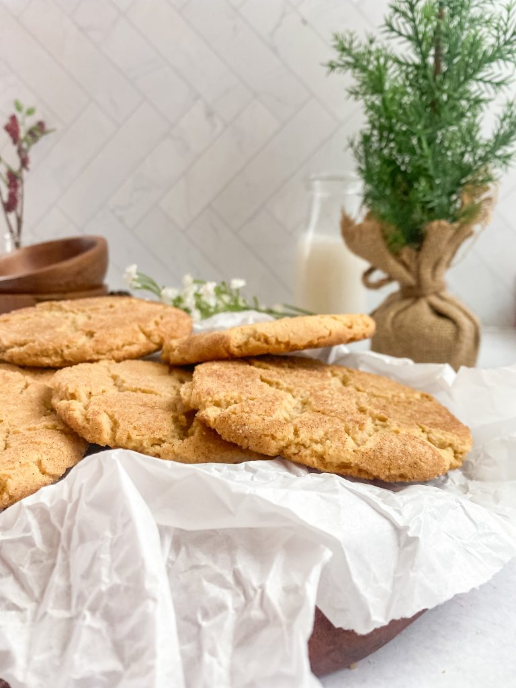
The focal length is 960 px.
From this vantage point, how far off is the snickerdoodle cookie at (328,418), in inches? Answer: About 14.3 inches.
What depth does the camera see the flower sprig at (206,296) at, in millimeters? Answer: Roughly 528 millimeters from the viewpoint.
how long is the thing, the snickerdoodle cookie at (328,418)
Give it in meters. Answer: 0.110 meters end to end.
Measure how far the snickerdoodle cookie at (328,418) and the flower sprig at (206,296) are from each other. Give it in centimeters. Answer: Roughly 18.1 centimeters.
